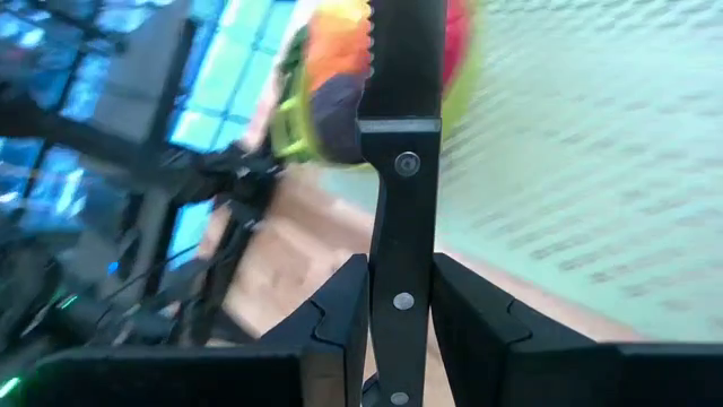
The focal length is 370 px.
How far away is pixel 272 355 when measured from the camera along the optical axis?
35mm

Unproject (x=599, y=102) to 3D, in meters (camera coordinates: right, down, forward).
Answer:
(0.223, -0.100, 0.354)

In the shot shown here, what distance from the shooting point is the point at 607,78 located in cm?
35.4

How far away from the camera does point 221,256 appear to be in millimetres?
685

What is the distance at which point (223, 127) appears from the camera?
274.1 centimetres

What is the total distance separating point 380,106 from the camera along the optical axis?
0.283ft

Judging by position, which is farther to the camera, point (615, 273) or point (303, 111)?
point (615, 273)

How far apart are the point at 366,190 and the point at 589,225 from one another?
285 millimetres

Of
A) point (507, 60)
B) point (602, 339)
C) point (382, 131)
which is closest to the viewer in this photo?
point (382, 131)

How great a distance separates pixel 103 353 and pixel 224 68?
3123 mm

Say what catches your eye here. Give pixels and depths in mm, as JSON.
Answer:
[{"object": "fruit", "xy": [328, 84], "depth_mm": 233}]

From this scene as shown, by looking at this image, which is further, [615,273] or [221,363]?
[615,273]

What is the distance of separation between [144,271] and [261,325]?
40.9 cm

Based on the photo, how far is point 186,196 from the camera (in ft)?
1.939

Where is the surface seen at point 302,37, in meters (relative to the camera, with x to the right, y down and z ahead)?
(-0.090, -0.223, 0.487)

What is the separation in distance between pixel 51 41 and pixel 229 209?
2.996m

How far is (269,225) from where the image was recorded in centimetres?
66.3

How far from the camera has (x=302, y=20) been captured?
72.0 centimetres
